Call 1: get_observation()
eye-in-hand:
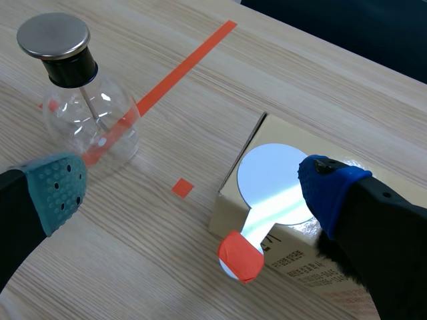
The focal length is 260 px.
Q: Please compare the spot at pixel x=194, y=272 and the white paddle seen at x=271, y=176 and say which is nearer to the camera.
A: the white paddle seen at x=271, y=176
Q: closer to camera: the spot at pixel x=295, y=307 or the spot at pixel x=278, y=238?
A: the spot at pixel x=278, y=238
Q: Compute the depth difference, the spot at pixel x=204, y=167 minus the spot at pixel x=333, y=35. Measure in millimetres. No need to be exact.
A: -161 millimeters
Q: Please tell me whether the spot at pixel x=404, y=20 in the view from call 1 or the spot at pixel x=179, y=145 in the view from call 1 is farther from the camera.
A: the spot at pixel x=404, y=20 in the view from call 1
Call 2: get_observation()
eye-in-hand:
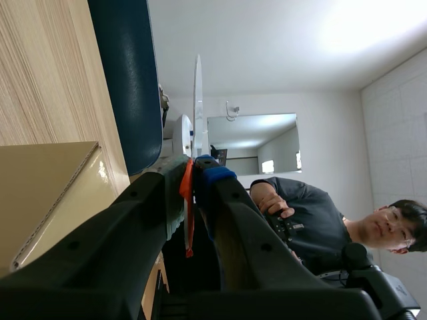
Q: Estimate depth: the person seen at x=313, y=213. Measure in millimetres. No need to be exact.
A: 1030 millimeters
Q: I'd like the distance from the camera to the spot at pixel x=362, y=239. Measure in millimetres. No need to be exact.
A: 981 millimeters
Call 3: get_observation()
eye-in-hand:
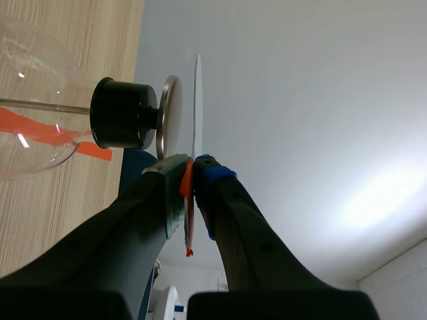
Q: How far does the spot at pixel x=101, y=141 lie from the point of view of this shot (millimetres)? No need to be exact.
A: 140 millimeters
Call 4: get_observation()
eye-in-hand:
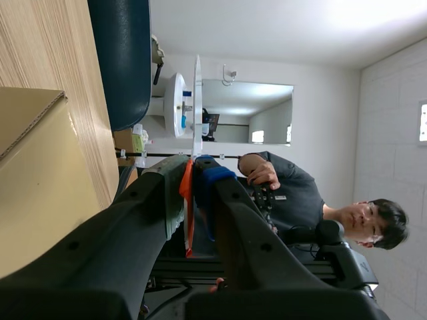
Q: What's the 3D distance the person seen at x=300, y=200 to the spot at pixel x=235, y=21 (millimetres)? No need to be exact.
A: 1440 millimeters
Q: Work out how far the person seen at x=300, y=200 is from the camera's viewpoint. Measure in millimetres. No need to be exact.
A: 1048 millimeters
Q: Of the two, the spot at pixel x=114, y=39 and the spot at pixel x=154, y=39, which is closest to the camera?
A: the spot at pixel x=114, y=39
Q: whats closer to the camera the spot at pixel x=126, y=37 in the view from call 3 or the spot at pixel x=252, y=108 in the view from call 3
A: the spot at pixel x=126, y=37 in the view from call 3
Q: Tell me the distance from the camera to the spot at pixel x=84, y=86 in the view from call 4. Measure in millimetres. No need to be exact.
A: 394 millimeters
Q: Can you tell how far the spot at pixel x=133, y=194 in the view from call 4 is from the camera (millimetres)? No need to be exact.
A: 89 millimeters
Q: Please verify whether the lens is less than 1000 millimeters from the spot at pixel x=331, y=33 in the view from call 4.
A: no
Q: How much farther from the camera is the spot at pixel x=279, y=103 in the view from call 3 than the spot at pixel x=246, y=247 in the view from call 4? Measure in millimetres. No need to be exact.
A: 1023 millimeters
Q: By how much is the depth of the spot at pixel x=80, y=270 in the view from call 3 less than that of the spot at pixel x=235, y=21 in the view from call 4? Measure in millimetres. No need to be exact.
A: 1821 millimeters
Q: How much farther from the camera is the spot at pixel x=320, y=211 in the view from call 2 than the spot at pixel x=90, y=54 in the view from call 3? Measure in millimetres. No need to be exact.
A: 685 millimeters
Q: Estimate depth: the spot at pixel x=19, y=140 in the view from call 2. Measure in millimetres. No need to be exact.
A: 239 millimeters
